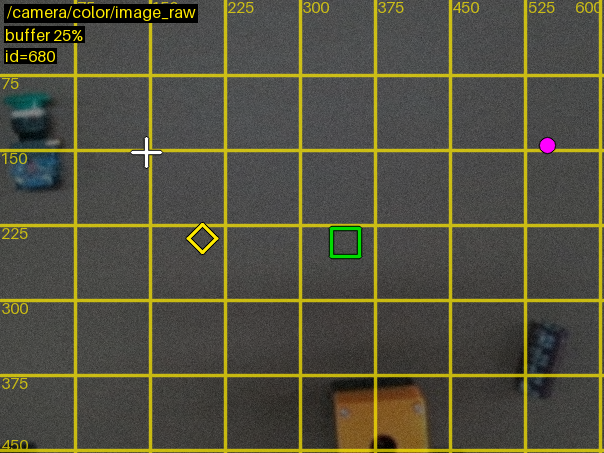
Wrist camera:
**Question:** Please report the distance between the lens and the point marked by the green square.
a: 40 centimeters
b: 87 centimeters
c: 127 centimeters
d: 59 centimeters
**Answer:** d

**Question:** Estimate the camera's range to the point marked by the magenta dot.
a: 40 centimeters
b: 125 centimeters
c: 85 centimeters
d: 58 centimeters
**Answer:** d

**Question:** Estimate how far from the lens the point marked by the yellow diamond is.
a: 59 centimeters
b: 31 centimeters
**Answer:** a

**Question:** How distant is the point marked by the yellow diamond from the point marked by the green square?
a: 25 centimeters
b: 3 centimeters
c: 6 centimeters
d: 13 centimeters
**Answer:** d

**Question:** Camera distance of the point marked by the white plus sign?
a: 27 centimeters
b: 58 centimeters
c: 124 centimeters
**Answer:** b

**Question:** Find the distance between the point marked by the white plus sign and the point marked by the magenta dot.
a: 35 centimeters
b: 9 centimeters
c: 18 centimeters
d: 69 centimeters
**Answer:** a

